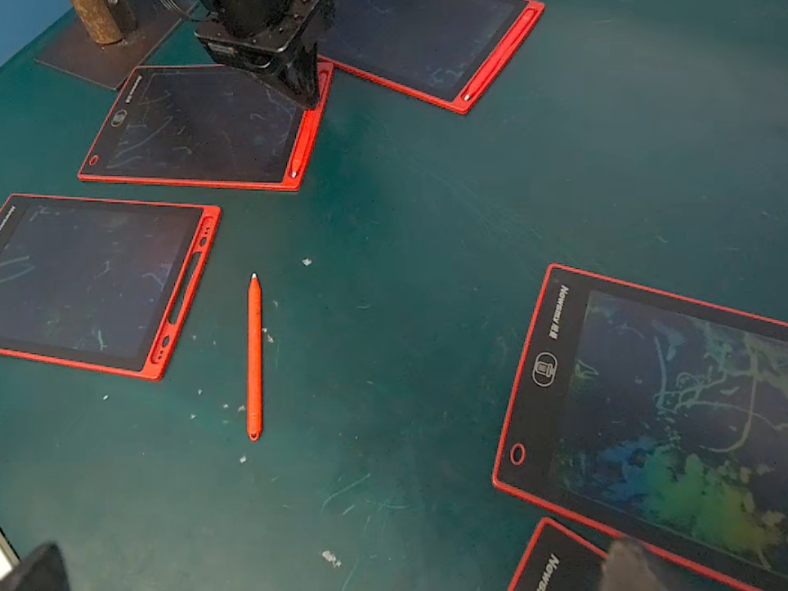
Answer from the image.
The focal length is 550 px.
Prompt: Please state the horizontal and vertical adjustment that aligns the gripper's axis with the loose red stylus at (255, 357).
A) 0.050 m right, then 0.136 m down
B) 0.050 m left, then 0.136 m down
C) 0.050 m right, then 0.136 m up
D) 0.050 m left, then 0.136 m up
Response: B) 0.050 m left, then 0.136 m down

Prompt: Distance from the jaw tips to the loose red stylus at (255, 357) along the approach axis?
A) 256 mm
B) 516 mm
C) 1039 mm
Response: A) 256 mm

